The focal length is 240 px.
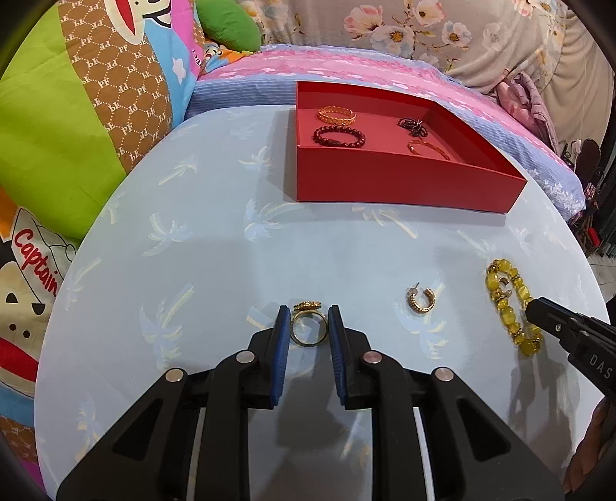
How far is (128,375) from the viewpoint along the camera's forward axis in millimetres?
93

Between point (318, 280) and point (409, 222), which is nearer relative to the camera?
point (318, 280)

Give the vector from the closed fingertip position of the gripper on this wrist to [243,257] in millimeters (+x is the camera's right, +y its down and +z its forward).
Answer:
(-42, -30, 20)

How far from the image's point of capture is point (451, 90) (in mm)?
565

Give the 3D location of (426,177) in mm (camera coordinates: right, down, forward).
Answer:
(94, -58, 165)

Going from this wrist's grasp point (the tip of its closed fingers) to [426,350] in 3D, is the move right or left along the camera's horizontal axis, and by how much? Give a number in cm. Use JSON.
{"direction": "right", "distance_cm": 6.8}

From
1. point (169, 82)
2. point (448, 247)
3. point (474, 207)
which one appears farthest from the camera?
point (169, 82)

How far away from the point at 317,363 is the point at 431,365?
0.065m

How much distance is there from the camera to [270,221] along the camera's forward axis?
171 mm

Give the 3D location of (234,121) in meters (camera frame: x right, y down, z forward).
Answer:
(-0.107, -0.187, 0.296)

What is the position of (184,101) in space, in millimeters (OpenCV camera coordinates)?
(-225, -270, 325)

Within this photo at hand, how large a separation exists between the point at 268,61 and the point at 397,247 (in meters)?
0.651

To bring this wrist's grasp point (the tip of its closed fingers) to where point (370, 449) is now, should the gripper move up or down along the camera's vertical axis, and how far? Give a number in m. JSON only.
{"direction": "down", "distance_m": 0.063}

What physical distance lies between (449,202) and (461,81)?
4.020 feet

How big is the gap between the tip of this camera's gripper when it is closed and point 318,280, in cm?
2.2

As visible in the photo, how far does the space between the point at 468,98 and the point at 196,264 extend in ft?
3.138

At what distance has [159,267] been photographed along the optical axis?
14.1 centimetres

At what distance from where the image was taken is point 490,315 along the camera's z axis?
0.417ft

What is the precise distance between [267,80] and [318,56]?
1.550 ft

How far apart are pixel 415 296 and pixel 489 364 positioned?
0.073m

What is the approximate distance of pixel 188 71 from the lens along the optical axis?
0.321 meters

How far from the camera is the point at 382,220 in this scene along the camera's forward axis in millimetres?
176

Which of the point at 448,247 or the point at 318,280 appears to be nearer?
the point at 318,280

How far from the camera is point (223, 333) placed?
118mm

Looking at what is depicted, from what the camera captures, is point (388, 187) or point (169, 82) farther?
point (169, 82)

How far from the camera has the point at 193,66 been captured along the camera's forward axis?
13.37 inches

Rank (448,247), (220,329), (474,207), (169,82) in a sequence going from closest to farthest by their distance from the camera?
(220,329) → (448,247) → (474,207) → (169,82)
